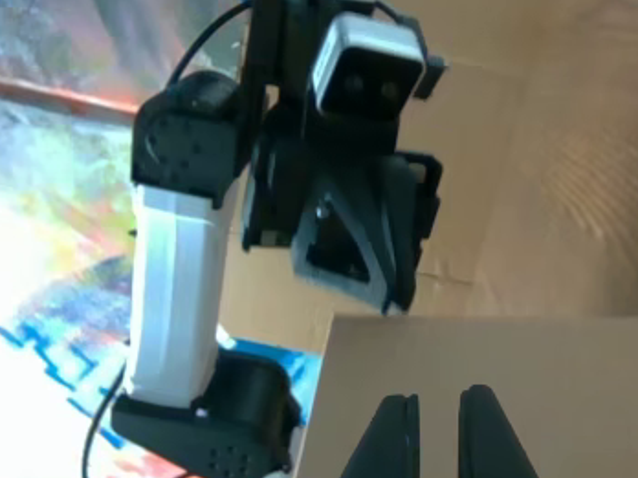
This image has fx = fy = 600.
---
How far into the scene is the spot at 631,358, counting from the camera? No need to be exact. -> 236 mm
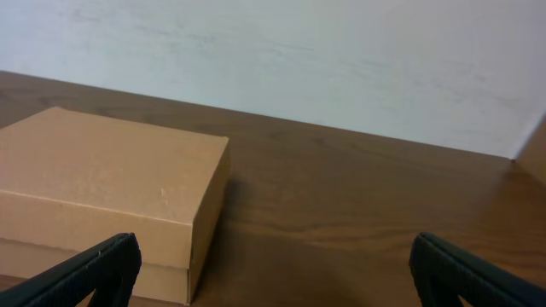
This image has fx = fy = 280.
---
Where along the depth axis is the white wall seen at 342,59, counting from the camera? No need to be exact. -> 558 mm
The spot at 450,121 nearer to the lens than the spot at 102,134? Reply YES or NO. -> NO
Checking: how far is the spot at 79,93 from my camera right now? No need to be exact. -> 572 mm
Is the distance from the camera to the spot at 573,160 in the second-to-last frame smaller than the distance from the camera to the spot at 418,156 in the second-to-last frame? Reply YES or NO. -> NO
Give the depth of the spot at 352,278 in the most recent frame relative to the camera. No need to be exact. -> 293 mm
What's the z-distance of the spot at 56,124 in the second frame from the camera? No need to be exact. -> 270 mm
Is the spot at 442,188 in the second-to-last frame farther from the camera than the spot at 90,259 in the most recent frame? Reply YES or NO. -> YES
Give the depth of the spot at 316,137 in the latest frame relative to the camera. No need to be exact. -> 573 mm
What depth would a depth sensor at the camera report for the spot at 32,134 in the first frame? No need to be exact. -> 1124 mm
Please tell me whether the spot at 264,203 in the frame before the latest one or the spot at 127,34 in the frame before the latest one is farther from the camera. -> the spot at 127,34 in the frame before the latest one
